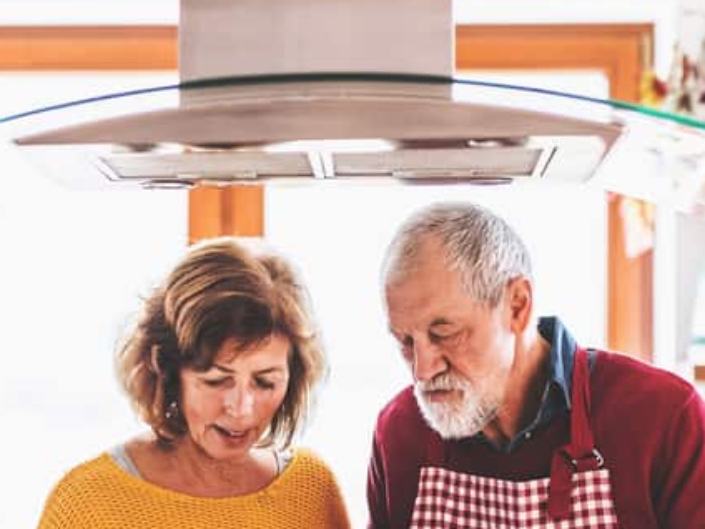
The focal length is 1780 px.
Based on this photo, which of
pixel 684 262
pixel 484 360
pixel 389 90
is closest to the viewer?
pixel 389 90

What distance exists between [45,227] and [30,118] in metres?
2.47

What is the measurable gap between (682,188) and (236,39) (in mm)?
585

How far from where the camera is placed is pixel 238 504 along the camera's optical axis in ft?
7.98

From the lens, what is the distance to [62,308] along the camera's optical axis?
440 centimetres

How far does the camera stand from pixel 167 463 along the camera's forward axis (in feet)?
8.14

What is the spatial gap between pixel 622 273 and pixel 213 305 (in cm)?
216

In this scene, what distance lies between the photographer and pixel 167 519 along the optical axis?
2.39m

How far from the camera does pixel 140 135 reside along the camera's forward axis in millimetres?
2002

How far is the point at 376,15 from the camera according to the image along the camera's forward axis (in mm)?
2053

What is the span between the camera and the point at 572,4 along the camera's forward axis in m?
4.28

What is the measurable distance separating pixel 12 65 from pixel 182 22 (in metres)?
2.40

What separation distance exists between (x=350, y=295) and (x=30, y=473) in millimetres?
906

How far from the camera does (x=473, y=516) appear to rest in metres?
2.49

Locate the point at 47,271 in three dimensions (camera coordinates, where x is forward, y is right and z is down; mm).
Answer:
(4402, -757, 18)

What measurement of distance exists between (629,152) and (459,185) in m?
0.28

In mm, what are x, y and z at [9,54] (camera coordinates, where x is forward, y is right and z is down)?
(4412, -849, -520)

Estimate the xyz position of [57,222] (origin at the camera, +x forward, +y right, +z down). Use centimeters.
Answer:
(440, -73, -11)

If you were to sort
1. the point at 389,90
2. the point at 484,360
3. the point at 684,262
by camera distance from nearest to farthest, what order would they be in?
the point at 389,90 → the point at 484,360 → the point at 684,262

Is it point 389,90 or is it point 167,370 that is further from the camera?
point 167,370

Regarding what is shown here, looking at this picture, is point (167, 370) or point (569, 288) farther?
point (569, 288)

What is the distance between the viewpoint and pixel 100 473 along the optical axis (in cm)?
242

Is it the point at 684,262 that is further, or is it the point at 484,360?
the point at 684,262
